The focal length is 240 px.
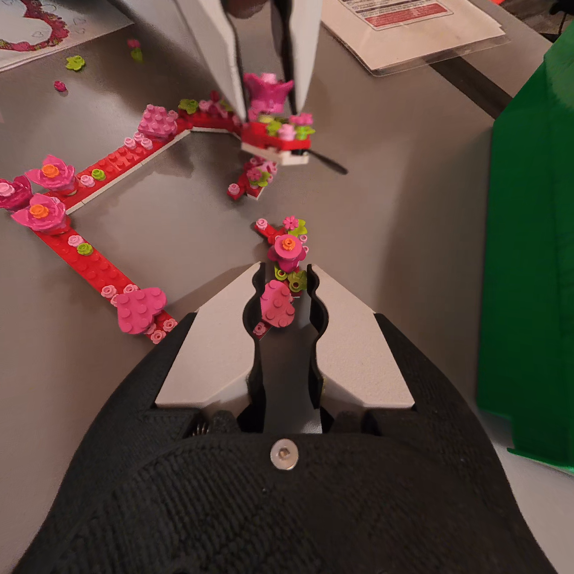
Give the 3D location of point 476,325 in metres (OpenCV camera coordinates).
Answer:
(0.129, 0.026, 0.164)

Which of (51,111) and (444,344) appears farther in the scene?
(51,111)

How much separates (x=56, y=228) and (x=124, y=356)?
0.272ft

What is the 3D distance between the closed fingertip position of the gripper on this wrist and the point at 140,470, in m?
0.120

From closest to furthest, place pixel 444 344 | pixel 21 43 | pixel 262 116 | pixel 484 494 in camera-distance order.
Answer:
pixel 484 494, pixel 262 116, pixel 444 344, pixel 21 43

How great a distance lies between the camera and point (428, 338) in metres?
0.157

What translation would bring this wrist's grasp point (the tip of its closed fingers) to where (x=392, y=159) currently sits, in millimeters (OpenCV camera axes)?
(92, -96, 55)

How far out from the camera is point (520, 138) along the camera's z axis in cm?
18.5

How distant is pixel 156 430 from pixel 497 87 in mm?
409

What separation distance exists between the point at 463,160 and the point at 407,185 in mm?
67

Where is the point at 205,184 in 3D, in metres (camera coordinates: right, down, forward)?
(-0.061, -0.077, 0.180)

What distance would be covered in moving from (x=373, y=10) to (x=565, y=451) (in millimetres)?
428

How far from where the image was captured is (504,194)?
0.181 meters

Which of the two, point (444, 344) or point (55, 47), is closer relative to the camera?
point (444, 344)

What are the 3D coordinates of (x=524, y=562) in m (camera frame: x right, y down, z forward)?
(0.039, 0.046, 0.040)

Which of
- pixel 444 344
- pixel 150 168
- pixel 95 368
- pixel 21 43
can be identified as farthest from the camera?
pixel 21 43

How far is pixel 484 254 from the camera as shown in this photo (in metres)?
0.184

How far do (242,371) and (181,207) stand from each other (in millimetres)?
143

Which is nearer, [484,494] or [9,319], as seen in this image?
[484,494]

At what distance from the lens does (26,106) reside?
7.37 inches

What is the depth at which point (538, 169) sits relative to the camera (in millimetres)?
156

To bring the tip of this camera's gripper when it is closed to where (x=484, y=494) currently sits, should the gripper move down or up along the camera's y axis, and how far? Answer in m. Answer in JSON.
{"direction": "down", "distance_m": 0.054}

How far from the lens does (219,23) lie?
3.72 inches

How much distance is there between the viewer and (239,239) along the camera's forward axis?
168 millimetres

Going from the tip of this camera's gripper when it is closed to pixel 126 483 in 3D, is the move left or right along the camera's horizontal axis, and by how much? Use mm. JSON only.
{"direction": "left", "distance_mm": 30}

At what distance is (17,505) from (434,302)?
250 mm

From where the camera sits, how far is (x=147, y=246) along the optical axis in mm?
159
